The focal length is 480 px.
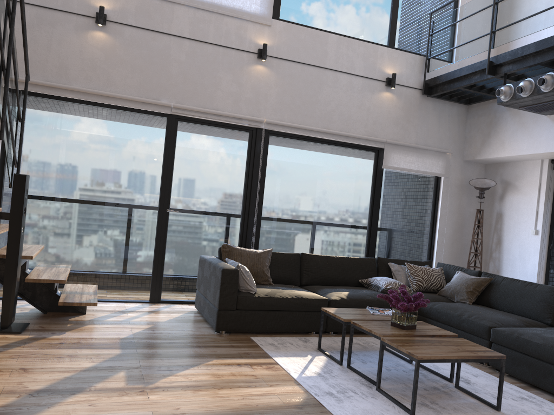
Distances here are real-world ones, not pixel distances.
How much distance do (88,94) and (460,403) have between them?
4.27 m

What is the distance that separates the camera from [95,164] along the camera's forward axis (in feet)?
16.2

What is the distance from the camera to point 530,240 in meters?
5.84

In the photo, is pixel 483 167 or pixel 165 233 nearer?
pixel 165 233

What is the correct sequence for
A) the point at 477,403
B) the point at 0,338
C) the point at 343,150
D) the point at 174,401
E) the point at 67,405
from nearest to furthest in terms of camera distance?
the point at 67,405, the point at 174,401, the point at 477,403, the point at 0,338, the point at 343,150

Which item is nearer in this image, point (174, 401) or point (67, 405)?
point (67, 405)

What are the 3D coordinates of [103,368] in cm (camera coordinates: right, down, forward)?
(-111, 98, 306)

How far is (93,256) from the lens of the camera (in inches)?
195

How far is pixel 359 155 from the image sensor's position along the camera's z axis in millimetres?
6026

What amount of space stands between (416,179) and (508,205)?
3.94ft

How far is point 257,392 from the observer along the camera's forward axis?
2.91 meters

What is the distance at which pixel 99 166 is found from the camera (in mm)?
4945

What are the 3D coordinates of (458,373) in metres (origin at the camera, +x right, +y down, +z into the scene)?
(1.26, 1.10, 3.33)

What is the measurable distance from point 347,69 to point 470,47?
55.7 inches

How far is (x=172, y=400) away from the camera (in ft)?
8.79

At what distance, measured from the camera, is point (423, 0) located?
625 centimetres

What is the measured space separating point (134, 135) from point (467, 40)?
3915 mm

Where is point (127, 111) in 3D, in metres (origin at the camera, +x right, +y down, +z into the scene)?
(-1.56, -1.08, 5.01)

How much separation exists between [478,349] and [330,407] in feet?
3.41

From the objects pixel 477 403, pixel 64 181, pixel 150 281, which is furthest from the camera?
pixel 150 281

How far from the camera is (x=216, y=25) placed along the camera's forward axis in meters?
5.25

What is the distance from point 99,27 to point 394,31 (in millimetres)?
3535

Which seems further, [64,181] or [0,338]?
[64,181]
